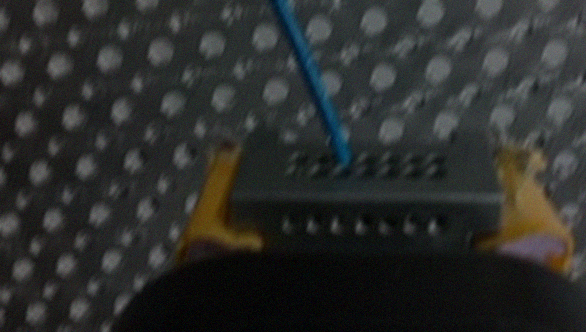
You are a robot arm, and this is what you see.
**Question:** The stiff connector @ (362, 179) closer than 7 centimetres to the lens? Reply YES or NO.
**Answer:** NO.

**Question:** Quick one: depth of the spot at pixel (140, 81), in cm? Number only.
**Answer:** 28.3

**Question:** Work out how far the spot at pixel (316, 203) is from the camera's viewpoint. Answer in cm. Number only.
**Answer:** 13.0

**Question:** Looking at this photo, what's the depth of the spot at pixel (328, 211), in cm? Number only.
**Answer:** 13.0

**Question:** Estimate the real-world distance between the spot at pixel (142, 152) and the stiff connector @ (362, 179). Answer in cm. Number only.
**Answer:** 17.4

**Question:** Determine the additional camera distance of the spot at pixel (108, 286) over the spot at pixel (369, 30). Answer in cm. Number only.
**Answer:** 5.8

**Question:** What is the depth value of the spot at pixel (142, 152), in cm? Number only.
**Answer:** 29.1

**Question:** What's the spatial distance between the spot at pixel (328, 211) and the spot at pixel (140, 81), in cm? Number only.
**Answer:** 17.0

